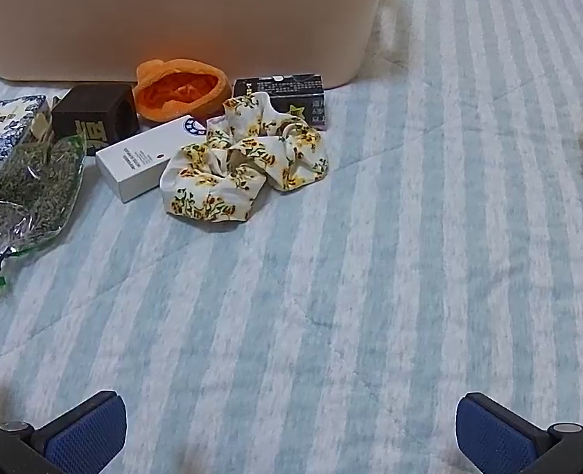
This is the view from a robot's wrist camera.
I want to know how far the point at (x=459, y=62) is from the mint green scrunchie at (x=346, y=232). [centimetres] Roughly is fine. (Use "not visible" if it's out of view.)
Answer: not visible
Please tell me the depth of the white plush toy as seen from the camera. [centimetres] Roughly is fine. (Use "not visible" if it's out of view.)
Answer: not visible
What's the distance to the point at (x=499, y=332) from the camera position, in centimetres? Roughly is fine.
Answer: 23
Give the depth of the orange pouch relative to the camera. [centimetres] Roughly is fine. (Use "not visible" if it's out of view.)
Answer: 31
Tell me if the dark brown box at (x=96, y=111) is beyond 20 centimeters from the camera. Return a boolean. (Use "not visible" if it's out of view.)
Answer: True
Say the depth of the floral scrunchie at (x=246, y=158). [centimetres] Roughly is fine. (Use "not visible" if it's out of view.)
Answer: 26
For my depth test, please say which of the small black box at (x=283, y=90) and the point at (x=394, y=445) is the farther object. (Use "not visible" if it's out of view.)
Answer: small black box at (x=283, y=90)
